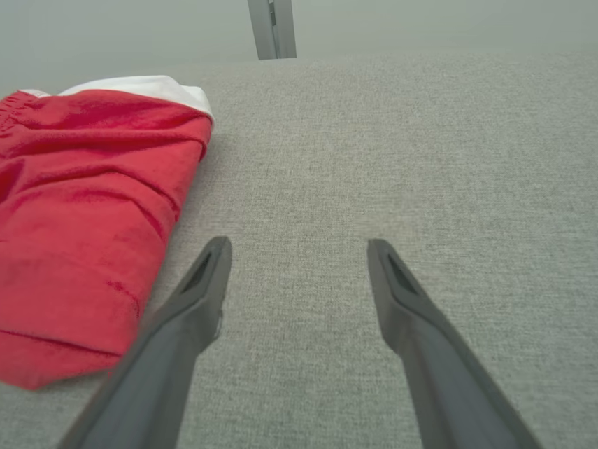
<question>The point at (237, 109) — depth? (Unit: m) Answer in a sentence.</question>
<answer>The point at (237, 109) appears at a camera distance of 0.281 metres.</answer>
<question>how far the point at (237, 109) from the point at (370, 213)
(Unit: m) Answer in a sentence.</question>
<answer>Measured point to point, the point at (237, 109) and the point at (370, 213) are 0.157 metres apart.</answer>
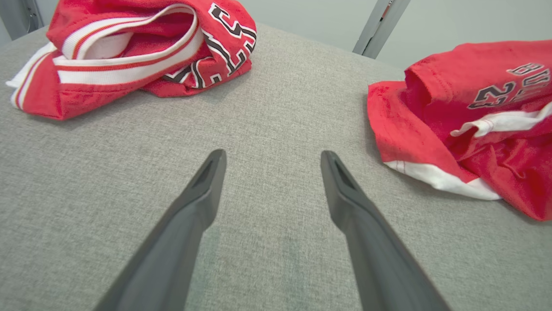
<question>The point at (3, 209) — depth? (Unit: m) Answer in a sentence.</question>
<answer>The point at (3, 209) appears at a camera distance of 0.118 metres.</answer>
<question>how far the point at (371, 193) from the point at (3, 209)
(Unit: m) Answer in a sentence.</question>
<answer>Measured point to point, the point at (371, 193) and the point at (3, 209) are 0.236 metres apart.</answer>
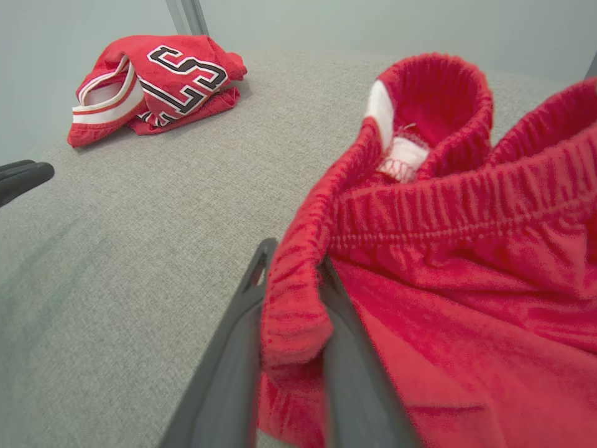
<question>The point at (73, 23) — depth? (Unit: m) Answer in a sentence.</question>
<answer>The point at (73, 23) appears at a camera distance of 0.687 metres.</answer>
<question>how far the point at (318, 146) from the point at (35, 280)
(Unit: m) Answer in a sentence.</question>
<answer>Measured point to point, the point at (318, 146) and the point at (35, 280) are 0.229 metres apart.</answer>
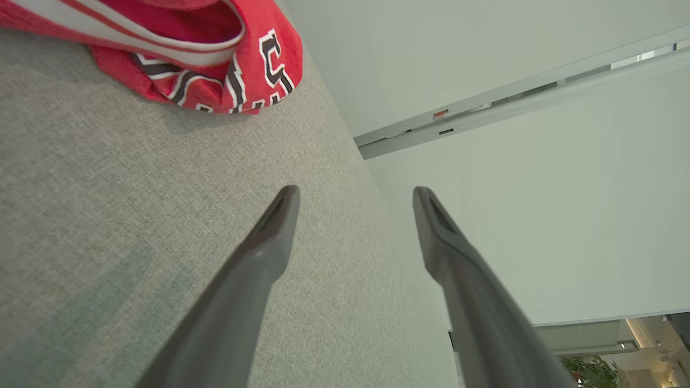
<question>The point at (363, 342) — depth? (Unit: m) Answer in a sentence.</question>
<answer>The point at (363, 342) appears at a camera distance of 0.297 metres.</answer>
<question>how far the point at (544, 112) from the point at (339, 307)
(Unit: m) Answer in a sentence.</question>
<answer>Measured point to point, the point at (544, 112) and the point at (339, 307) are 0.659 metres apart.</answer>
